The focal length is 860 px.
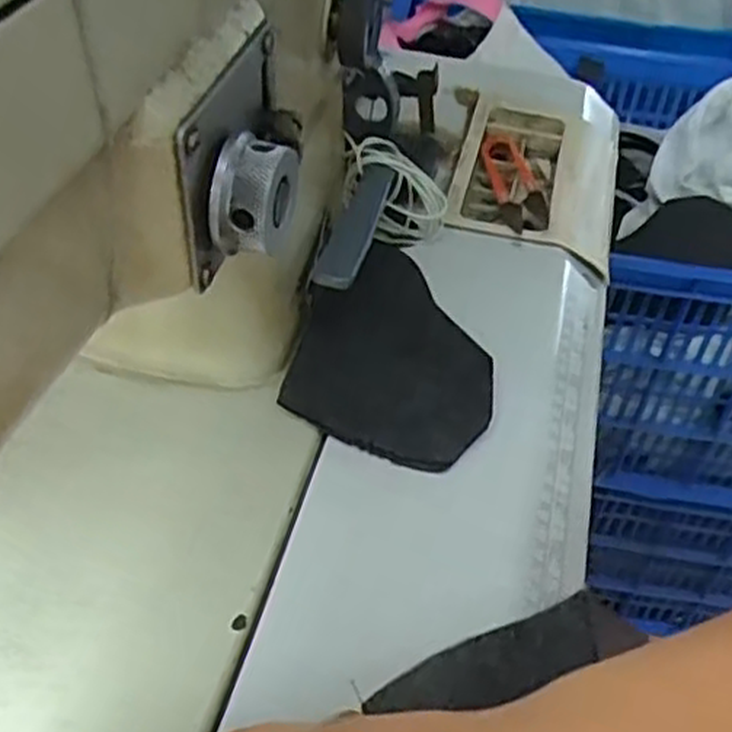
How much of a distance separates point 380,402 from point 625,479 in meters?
0.58

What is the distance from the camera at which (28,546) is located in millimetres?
339

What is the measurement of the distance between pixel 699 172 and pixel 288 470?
571 millimetres

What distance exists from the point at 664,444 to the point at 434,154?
0.45 m

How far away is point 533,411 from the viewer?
1.315ft

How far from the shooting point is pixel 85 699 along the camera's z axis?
297mm

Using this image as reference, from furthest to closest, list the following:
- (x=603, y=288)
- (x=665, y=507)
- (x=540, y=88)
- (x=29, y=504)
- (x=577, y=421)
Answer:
(x=665, y=507), (x=540, y=88), (x=603, y=288), (x=577, y=421), (x=29, y=504)

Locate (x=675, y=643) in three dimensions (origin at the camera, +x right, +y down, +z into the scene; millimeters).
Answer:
(94, 84, 257)

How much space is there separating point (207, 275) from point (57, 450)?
140mm

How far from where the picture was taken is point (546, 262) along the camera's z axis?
0.48 meters

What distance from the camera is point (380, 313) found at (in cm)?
41.2

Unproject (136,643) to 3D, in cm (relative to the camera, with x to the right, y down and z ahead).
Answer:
(-8.3, 10.0, 31.2)

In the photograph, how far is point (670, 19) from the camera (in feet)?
3.87

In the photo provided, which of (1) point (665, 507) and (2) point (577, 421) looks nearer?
(2) point (577, 421)

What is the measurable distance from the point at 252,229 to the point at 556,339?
0.720ft

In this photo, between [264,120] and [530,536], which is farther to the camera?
[530,536]

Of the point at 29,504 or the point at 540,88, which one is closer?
the point at 29,504

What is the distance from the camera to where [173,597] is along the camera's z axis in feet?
1.07

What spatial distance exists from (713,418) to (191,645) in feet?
2.10

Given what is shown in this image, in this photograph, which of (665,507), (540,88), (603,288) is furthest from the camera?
(665,507)

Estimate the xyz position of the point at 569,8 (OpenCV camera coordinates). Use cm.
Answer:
(27.9, -49.1, 116.3)

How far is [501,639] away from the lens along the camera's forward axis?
11.56 inches

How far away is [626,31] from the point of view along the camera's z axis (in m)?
1.19
